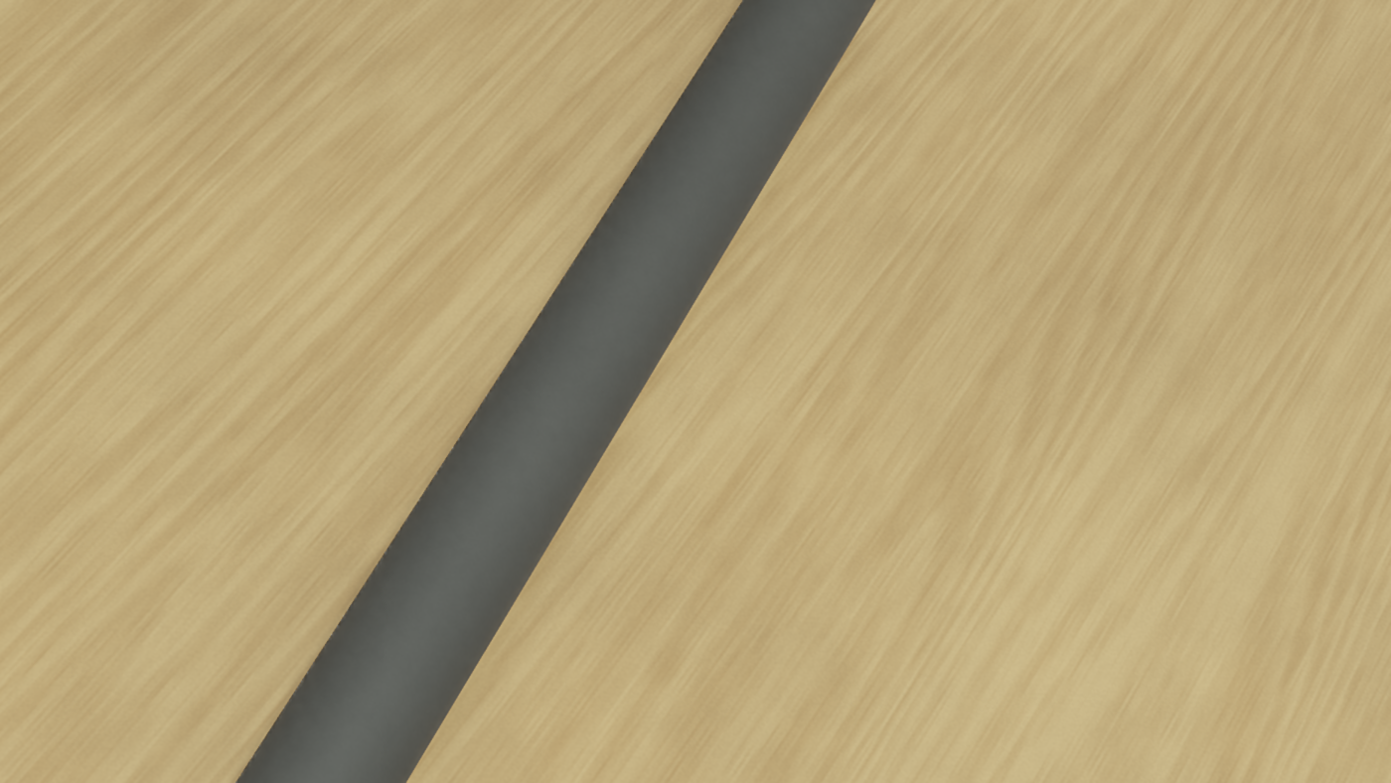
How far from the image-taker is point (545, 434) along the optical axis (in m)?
0.68

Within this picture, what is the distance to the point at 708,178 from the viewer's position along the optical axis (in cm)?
73.4

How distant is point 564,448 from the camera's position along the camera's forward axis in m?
0.68

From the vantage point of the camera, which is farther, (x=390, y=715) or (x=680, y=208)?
(x=680, y=208)

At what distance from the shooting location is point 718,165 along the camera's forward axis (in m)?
0.74

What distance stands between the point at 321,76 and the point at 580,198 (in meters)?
0.06

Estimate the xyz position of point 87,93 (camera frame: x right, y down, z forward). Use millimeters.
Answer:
(-122, -60, 728)

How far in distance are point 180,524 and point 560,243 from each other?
117 mm

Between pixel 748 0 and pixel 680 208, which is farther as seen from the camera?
pixel 748 0

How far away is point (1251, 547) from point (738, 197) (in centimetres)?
13.0

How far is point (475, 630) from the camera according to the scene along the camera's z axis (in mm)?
646

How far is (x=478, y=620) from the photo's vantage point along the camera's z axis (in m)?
0.65

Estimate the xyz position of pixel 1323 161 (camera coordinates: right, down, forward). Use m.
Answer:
(0.146, -0.053, 0.845)

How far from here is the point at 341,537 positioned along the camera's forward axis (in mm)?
677

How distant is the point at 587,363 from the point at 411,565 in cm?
6.4

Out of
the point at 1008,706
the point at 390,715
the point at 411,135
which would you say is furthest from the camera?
the point at 411,135

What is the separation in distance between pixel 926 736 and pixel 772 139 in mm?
136

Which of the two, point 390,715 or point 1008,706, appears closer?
point 390,715

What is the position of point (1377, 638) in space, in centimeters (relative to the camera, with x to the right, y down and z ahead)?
(14.1, 5.1, 75.0)

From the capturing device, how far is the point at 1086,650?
721 mm

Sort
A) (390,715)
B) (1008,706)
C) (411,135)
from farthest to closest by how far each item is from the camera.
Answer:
(411,135) → (1008,706) → (390,715)

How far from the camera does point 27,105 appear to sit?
0.72 m

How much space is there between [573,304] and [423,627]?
90mm
